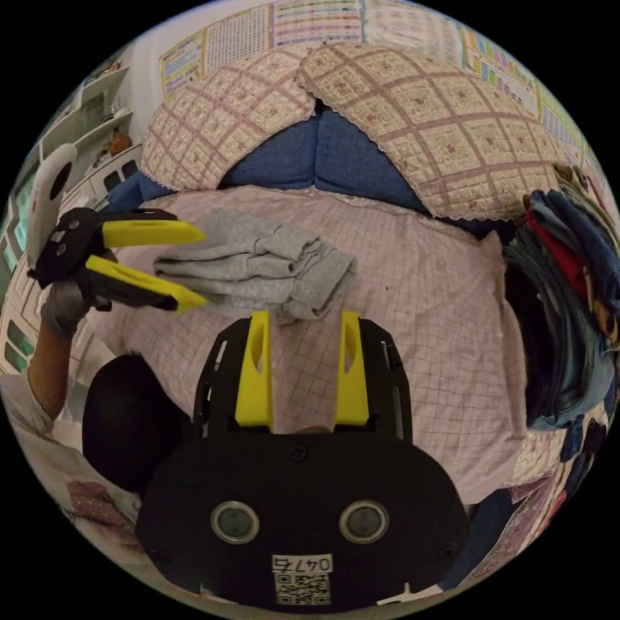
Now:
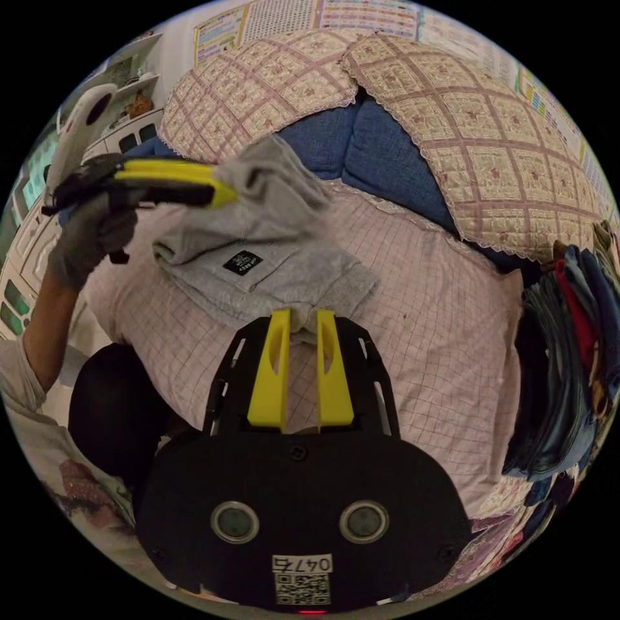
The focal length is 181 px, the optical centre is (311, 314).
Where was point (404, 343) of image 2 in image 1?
[391, 311]
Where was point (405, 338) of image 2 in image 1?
[392, 307]
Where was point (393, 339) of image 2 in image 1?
[379, 309]
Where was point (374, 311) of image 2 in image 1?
[358, 288]
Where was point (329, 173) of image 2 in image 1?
[302, 182]
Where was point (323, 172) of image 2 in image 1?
[296, 183]
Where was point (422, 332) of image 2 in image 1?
[407, 299]
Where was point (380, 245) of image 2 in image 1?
[356, 234]
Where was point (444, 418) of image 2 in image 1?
[448, 375]
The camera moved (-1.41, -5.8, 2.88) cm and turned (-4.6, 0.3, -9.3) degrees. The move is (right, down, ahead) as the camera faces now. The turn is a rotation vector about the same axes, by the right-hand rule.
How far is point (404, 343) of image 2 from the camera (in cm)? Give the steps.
Same point in image 1: (391, 311)
Lens distortion: too large to triangulate
Depth by eye ≈ 28.6 cm
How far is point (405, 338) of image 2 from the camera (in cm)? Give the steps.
Same point in image 1: (392, 307)
Lens distortion: too large to triangulate
Depth by eye ≈ 29.0 cm
